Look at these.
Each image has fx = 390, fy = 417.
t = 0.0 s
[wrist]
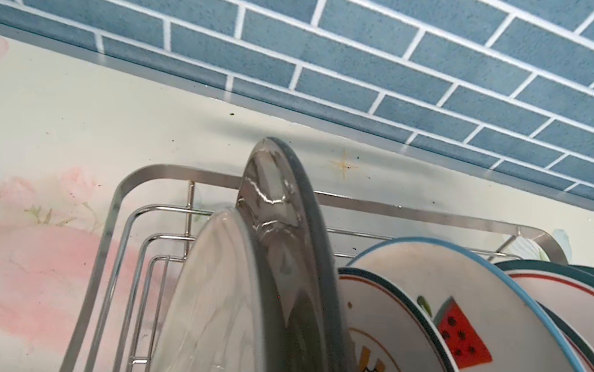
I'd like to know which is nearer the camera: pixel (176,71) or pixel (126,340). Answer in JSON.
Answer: {"result": "pixel (126,340)"}
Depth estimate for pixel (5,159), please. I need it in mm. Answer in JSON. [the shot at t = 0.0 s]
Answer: {"result_mm": 325}
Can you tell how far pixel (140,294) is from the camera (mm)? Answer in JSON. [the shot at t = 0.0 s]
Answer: {"result_mm": 304}
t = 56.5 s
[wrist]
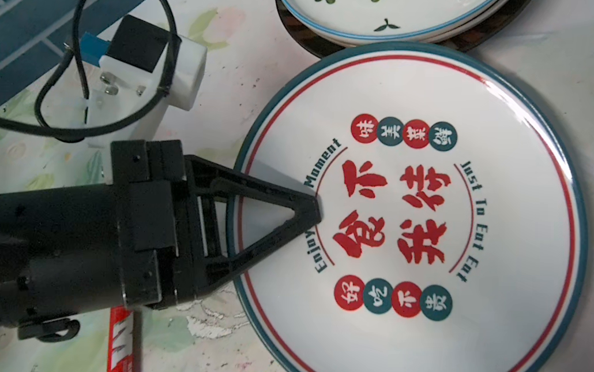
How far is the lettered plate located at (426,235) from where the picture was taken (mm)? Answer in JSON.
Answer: {"result_mm": 227}
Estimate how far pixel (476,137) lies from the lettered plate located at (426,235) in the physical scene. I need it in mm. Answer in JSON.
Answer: {"result_mm": 66}
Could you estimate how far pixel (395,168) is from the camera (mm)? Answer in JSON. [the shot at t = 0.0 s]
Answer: {"result_mm": 423}
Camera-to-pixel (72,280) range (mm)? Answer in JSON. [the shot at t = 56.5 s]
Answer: {"result_mm": 175}
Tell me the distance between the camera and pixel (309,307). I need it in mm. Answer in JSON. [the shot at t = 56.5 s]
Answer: {"result_mm": 231}
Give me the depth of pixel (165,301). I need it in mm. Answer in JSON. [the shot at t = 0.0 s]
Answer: {"result_mm": 304}
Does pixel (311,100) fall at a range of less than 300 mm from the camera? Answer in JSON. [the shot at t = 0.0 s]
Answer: {"result": false}
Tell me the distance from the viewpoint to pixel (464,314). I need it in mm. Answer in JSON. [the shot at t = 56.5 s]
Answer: {"result_mm": 208}
